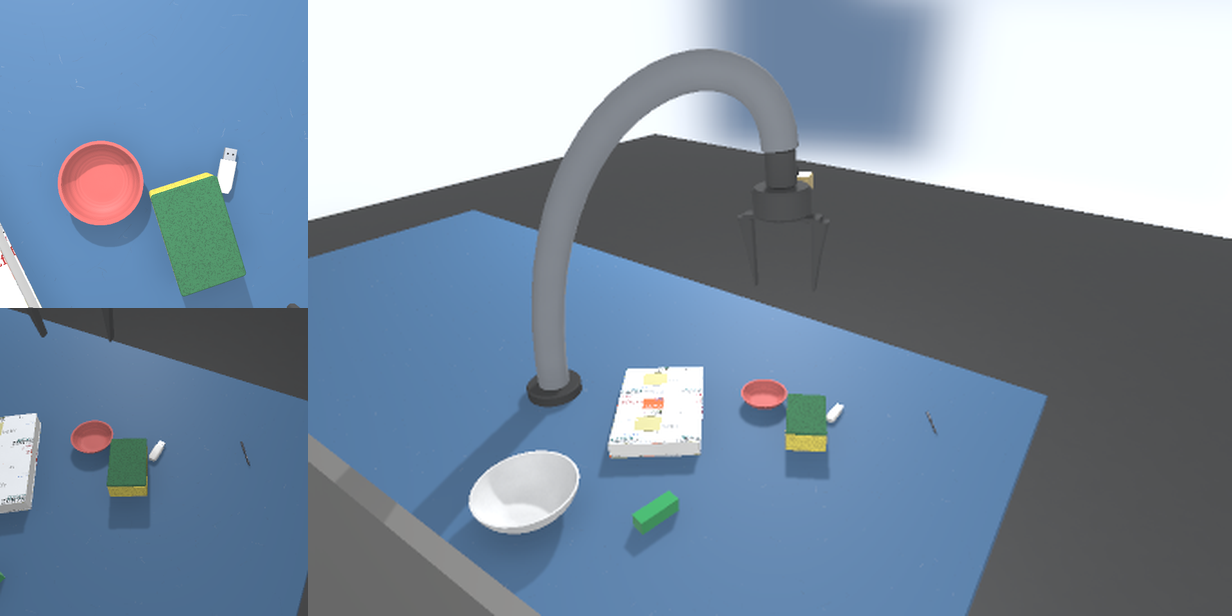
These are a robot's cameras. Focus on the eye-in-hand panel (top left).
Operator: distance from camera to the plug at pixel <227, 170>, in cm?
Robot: 36.3 centimetres
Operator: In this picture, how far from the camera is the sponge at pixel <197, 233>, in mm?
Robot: 334 millimetres
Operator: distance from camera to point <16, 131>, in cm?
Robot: 35.7 centimetres
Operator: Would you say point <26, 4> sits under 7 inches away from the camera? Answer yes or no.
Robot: no
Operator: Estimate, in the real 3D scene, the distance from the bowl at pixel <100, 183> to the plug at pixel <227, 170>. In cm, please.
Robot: 12.5 centimetres
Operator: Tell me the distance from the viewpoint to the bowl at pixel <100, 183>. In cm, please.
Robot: 36.0 centimetres
